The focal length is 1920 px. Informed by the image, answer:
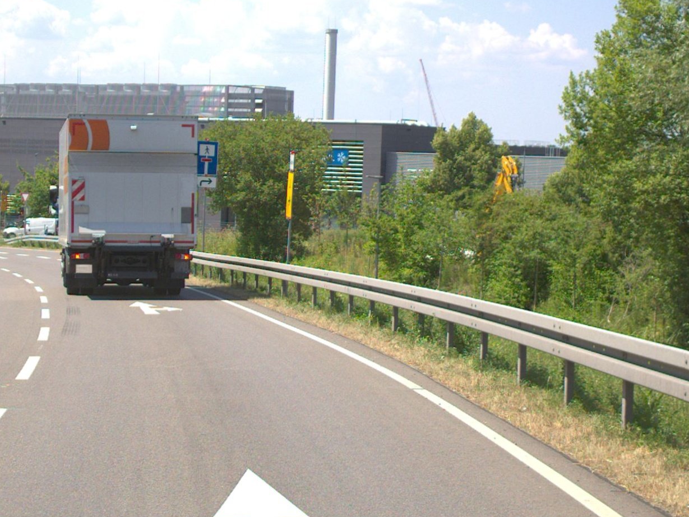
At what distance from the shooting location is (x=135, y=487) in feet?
36.2

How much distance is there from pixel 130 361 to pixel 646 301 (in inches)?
1363

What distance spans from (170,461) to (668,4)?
98.9 ft

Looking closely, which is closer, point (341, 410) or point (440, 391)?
point (341, 410)

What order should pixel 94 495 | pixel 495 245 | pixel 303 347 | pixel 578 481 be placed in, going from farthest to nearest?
1. pixel 495 245
2. pixel 303 347
3. pixel 578 481
4. pixel 94 495

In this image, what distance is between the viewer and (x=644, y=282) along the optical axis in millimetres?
54444

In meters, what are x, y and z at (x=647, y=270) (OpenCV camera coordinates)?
(8.58, 0.33, 54.73)

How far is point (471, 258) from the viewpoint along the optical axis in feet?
234

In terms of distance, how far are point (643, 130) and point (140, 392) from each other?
80.2 feet

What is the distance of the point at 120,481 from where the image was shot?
1126 centimetres

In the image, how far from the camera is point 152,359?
21069 millimetres

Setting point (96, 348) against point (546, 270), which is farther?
point (546, 270)

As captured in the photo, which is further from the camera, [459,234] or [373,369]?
[459,234]

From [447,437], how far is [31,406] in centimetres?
369

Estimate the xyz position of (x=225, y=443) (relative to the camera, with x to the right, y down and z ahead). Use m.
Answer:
(-0.82, 1.27, 13.27)

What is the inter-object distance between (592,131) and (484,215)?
24169 millimetres

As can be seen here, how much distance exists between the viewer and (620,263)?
5522cm

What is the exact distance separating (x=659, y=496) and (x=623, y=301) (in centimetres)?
4404

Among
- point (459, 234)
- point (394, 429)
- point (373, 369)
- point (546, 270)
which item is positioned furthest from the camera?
point (459, 234)

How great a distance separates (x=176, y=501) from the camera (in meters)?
10.5

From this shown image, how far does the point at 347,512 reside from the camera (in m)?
10.4

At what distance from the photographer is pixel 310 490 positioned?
11.0 meters

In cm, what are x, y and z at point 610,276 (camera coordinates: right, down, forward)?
(760, 50, 5524)
